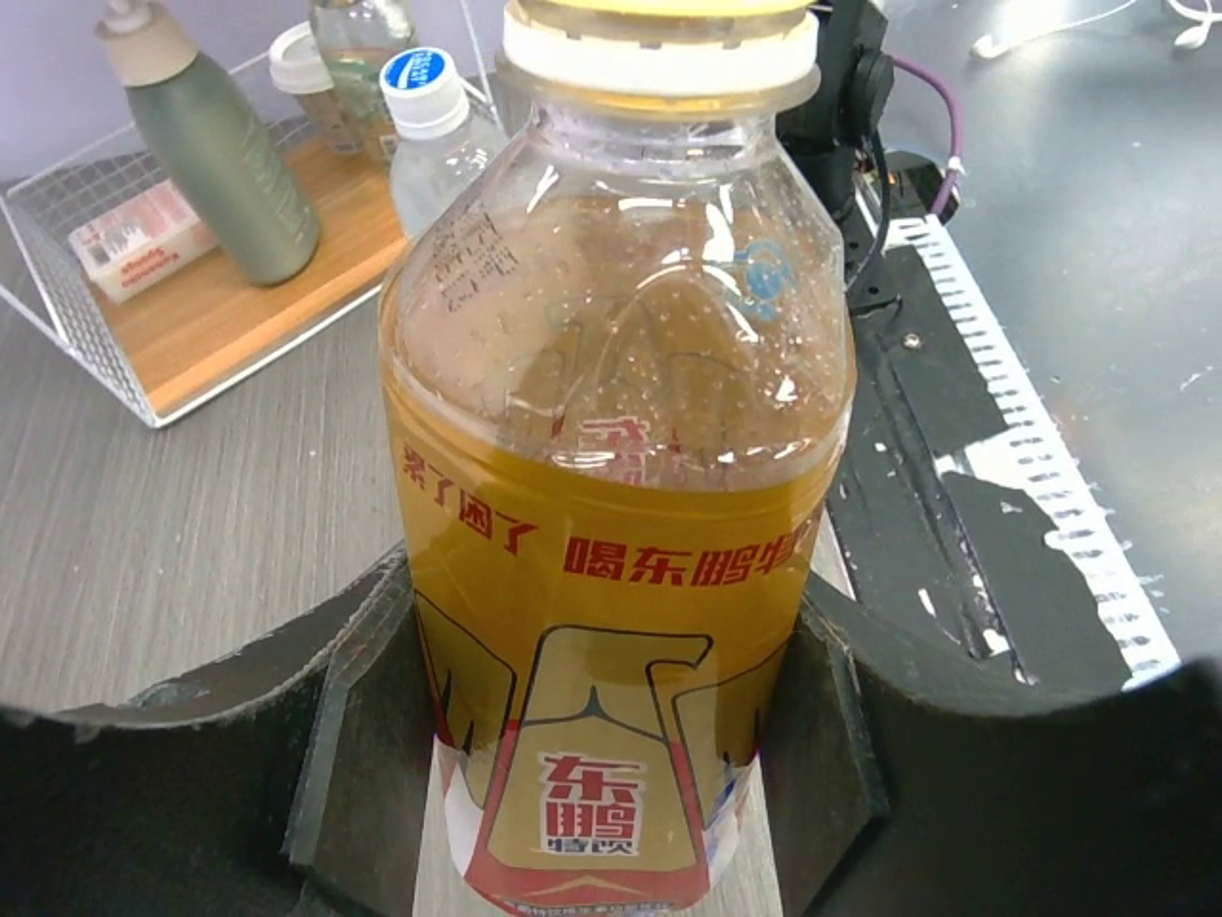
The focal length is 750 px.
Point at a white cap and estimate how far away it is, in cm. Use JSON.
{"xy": [422, 86], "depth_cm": 28.3}
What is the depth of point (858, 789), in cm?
7.6
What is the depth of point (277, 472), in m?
0.456
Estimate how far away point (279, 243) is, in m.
0.504
